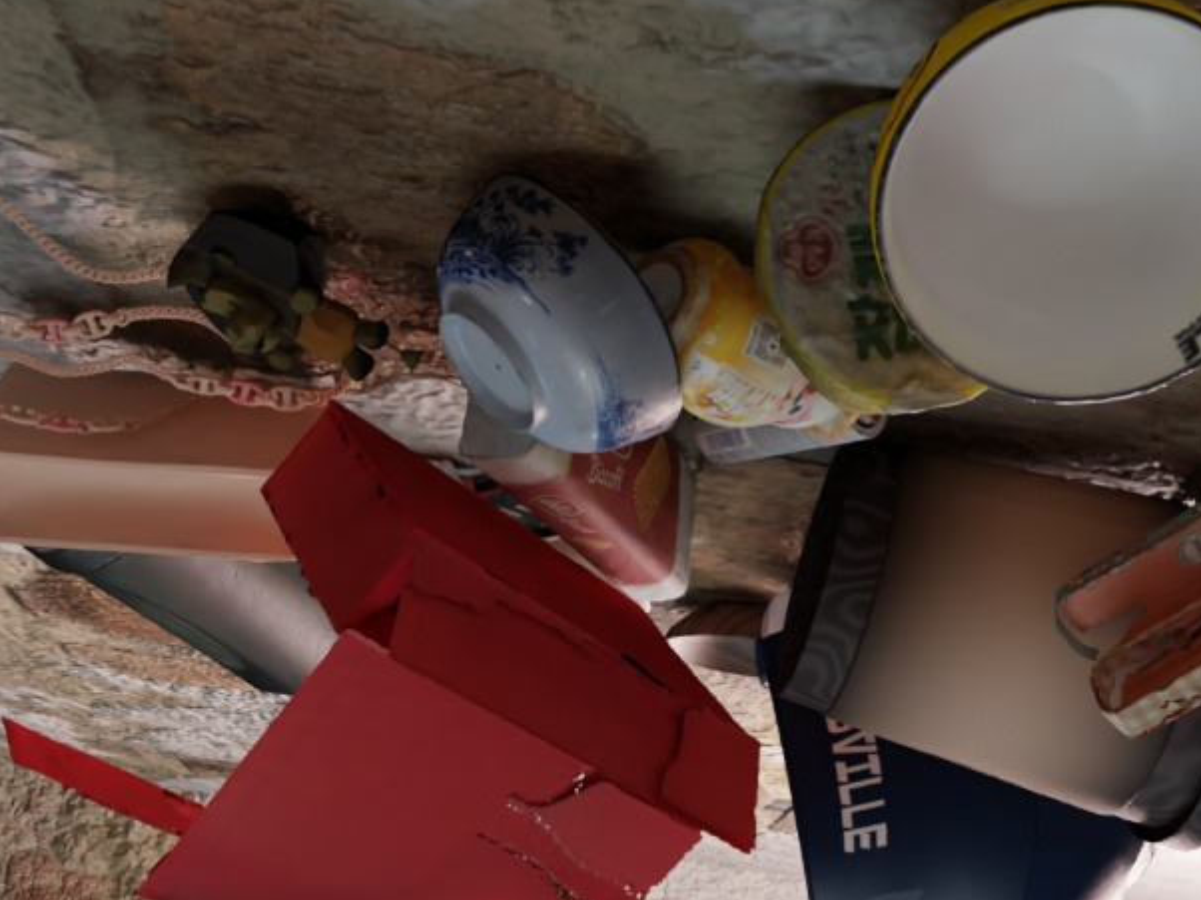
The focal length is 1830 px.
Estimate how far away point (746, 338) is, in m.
0.682
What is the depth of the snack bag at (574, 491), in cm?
84.6
